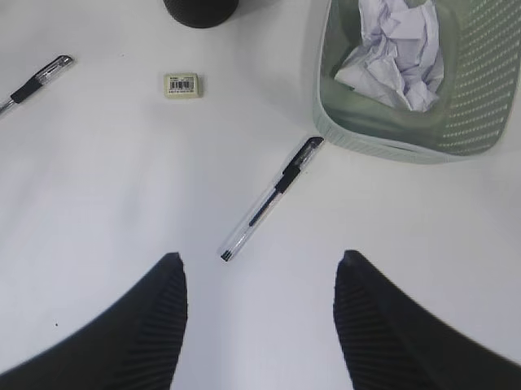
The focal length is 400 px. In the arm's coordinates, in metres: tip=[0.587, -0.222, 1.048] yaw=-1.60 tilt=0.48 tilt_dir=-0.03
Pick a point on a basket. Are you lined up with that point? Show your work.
Basket: pixel (456, 122)
Where the gripper would land: (254, 221)
Gap right in the picture ≈ 0.193 m
Gap up in the picture ≈ 0.093 m
Picture right, in the arm's axes = (cos(yaw), sin(yaw)) = (cos(-1.60), sin(-1.60)) = (-0.029, -1.000)
Picture up, in the arm's axes = (-sin(yaw), cos(yaw)) = (1.000, -0.029)
Move = gap right · picture right + gap up · picture up = 0.193 · (-0.029, -1.000) + 0.093 · (1.000, -0.029) = (0.087, -0.196) m
Goal = tip + move = (0.587, -0.222) + (0.087, -0.196) = (0.674, -0.418) m
Distance to move = √(0.087² + (-0.196)²) = 0.214 m
Lined up (within 0.02 m)? 0.214 ≥ 0.02, so no
